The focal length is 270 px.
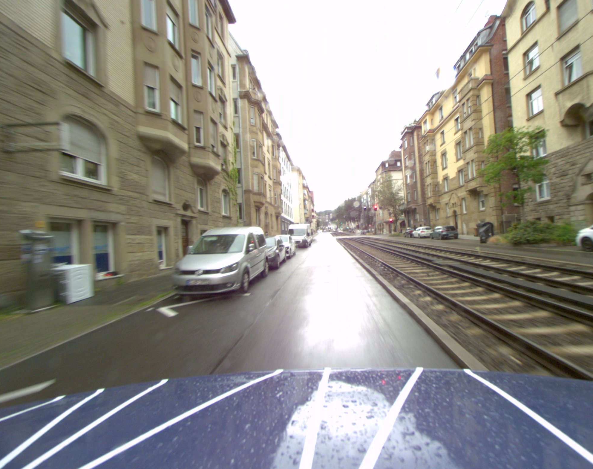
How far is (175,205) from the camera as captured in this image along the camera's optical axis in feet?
43.1

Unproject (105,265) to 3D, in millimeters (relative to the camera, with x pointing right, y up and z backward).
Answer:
(-5989, -990, -9499)

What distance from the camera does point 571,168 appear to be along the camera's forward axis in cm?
1557

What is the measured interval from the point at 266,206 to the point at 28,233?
965 inches

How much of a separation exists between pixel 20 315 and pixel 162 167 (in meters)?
7.77

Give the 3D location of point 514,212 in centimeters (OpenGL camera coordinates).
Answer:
(2076, 209, -2338)

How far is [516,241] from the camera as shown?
48.1 feet

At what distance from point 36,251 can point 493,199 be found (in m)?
30.3

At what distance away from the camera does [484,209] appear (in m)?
25.7

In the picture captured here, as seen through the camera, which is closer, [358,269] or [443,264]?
[443,264]

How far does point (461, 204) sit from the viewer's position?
3023 centimetres

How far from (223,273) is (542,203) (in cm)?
2339

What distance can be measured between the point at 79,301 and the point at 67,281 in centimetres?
60

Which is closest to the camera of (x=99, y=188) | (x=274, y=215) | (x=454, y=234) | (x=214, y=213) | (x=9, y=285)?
(x=9, y=285)

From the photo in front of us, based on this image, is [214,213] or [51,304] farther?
[214,213]

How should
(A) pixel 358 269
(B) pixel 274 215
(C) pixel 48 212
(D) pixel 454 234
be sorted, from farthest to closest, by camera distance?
1. (B) pixel 274 215
2. (D) pixel 454 234
3. (A) pixel 358 269
4. (C) pixel 48 212

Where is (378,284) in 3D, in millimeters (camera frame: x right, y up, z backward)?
(2387, -1411, -7514)

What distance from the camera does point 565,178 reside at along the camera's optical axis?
52.7ft

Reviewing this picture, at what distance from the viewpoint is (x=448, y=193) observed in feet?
110

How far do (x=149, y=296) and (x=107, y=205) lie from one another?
351 cm

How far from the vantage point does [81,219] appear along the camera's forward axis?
27.7 ft

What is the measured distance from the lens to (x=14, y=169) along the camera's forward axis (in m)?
6.85

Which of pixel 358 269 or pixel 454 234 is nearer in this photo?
pixel 358 269
